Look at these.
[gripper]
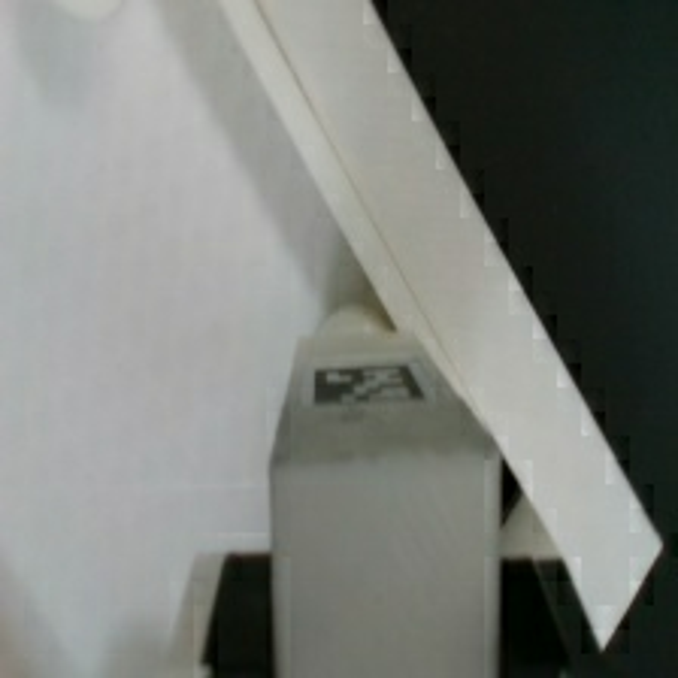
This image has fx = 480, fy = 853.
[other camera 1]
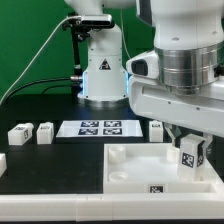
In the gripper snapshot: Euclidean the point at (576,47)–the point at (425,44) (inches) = 2
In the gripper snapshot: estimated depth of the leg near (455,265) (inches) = 5
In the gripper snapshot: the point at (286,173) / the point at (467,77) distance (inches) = 2
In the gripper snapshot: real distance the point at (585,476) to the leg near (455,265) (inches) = 2
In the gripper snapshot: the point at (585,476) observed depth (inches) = 5
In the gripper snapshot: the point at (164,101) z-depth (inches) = 6
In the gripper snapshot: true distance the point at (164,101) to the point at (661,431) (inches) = 6
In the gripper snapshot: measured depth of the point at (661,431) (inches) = 6
